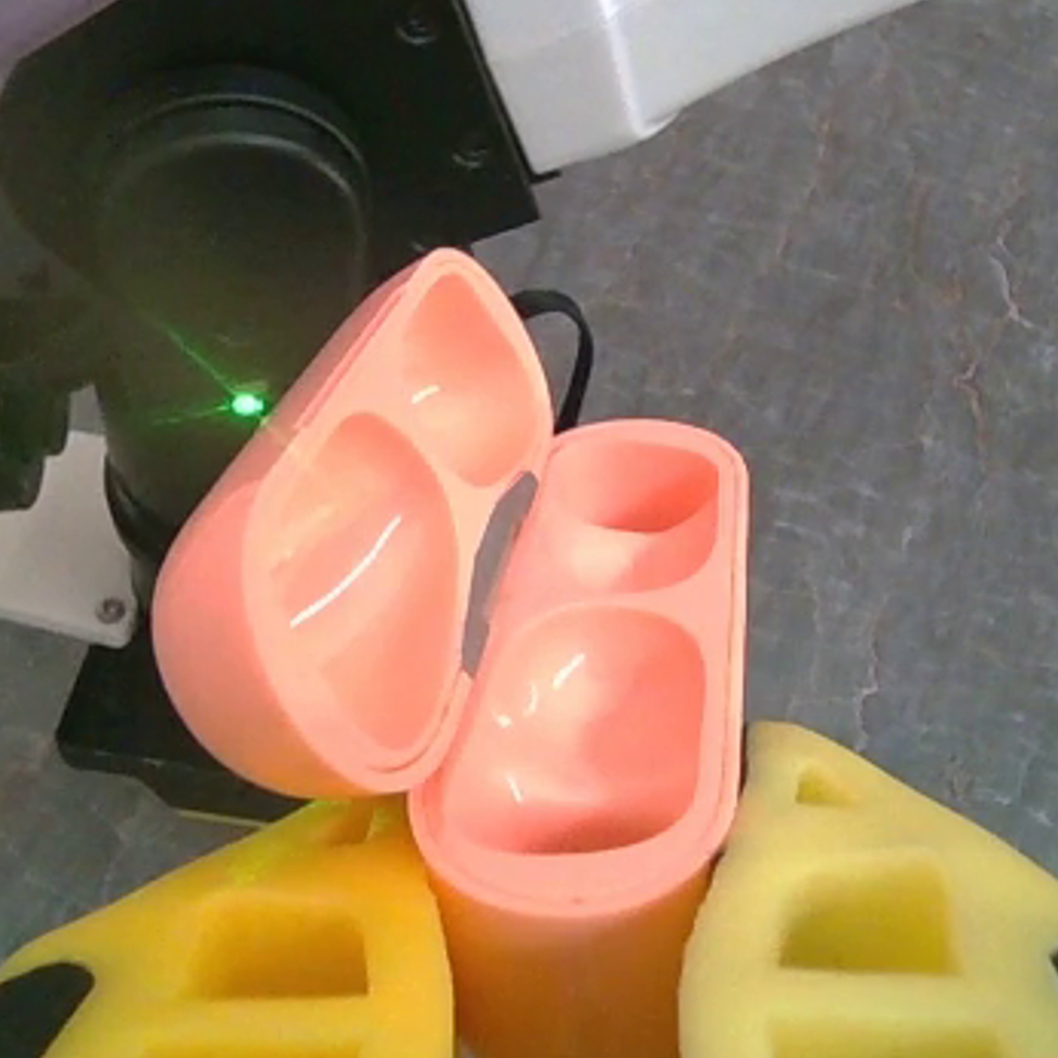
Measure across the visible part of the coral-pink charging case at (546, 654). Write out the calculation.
Actual size ≈ 3.8 cm
Edges: (253, 443), (734, 789)
Apparent size = √((734 - 253)² + (789 - 443)²) = 593 px
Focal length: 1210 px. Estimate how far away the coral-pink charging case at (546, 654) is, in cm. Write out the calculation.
Depth = focal length × actual size / apparent size = 1210 × 3.8 / 593 = 7.8 cm
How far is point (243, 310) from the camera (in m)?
0.159
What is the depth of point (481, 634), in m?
0.088
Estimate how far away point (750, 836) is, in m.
0.072
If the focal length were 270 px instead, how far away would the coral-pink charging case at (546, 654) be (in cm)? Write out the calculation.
Depth = focal length × actual size / apparent size = 270 × 3.8 / 593 = 1.7 cm
